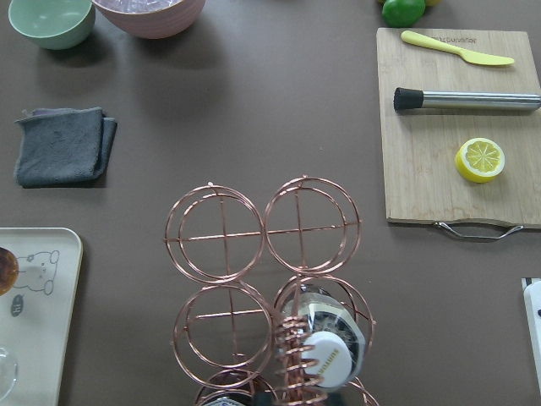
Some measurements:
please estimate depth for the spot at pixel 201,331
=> Estimated at 49.4 cm.
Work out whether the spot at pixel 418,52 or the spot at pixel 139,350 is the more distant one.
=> The spot at pixel 418,52, it's more distant.
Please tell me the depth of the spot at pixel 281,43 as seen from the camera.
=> Around 65.4 cm.
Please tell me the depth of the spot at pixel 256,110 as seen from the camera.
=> About 60.8 cm from the camera.
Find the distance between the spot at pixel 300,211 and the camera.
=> It's about 54.7 cm away.
